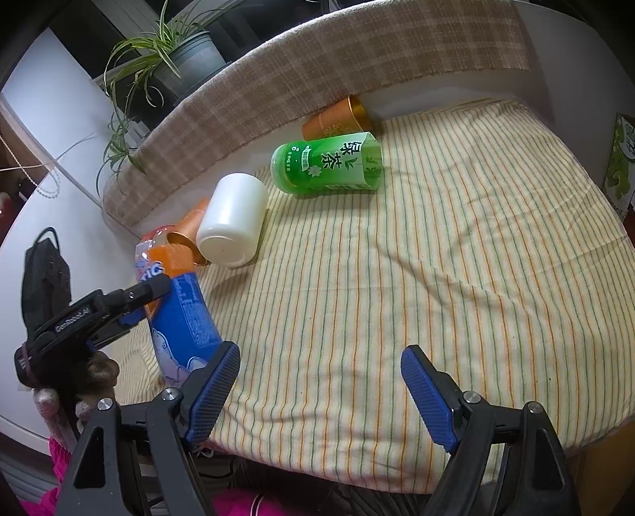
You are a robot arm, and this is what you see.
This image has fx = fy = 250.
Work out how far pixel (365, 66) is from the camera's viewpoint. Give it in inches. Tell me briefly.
The depth is 10.1 inches.
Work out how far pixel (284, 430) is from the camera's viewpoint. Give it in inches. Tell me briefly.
The depth is 6.0 inches.
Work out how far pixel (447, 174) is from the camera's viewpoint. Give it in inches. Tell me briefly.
The depth is 8.6 inches.
